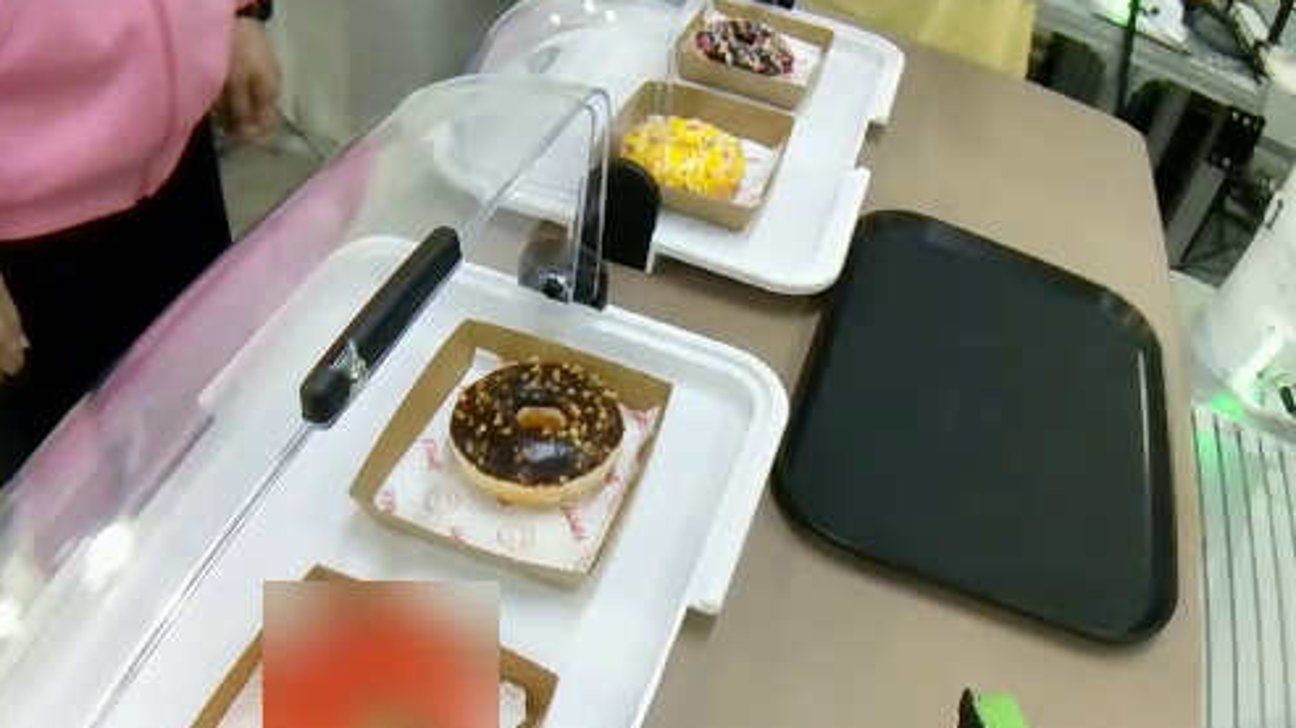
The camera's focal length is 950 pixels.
Q1. Could you tell me the width of the donut @ (537, 424) in metres? Use a full sentence.
A1. For the donut @ (537, 424), the width is 0.092 m.

